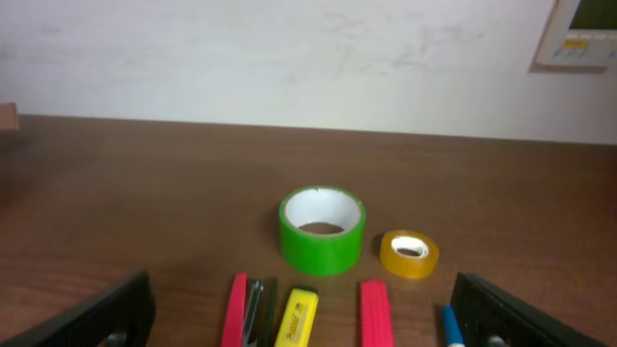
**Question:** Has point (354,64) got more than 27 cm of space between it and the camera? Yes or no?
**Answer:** Yes.

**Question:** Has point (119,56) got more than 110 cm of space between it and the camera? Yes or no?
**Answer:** No.

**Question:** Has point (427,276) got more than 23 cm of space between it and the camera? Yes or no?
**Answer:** Yes.

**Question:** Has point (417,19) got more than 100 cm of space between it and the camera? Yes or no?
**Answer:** No.

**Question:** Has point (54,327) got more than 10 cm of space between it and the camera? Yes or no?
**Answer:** No.

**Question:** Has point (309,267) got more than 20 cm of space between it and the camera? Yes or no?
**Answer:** Yes.

